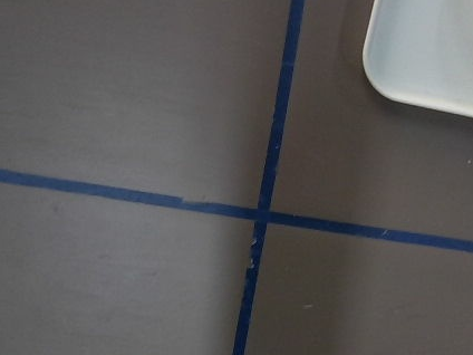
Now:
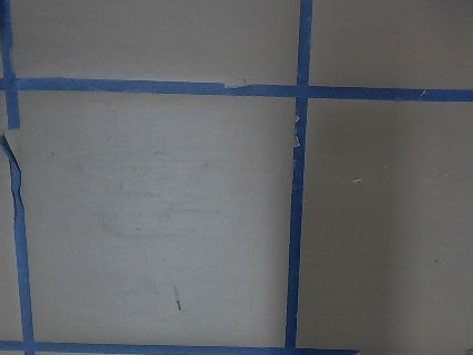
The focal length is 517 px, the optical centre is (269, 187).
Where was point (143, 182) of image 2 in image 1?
[85, 283]
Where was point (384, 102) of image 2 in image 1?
[344, 235]
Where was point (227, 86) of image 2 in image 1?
[184, 201]
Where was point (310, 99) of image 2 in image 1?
[270, 224]
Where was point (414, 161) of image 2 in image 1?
[366, 295]
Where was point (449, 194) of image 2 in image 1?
[395, 330]
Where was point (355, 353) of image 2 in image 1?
out of view
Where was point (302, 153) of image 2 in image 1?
[255, 274]
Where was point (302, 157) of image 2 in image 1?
[255, 278]
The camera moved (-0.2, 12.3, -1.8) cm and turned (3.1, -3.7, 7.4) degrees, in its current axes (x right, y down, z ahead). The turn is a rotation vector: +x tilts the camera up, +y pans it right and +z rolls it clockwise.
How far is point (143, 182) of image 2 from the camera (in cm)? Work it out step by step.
Same point in image 1: (85, 283)
Lens distortion: small
Corrected for the turn = (85, 283) rotated by (-3.1, 3.7, -7.4) degrees = (135, 331)
Shift in y = 331 - 182 = 149 px
Pixels from centre = 331 - 187 = 144 px
Depth = (focal length * move down - pixels from centre * move ahead) / shift = (517 * 12.3 - 144 * (-1.8)) / 149 = (6359.1 - (-259.2)) / 149 = 6618.3 / 149 = 44.4 cm
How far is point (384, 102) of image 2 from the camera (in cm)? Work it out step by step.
Same point in image 1: (344, 235)
Lens distortion: small
Corrected for the turn = (344, 235) rotated by (-3.1, 3.7, -7.4) degrees = (386, 252)
Shift in y = 252 - 102 = 150 px
Pixels from centre = 252 - 187 = 65 px
Depth = (focal length * move down - pixels from centre * move ahead) / shift = (517 * 12.3 - 65 * (-1.8)) / 150 = (6359.1 - (-117)) / 150 = 6476.1 / 150 = 43.2 cm
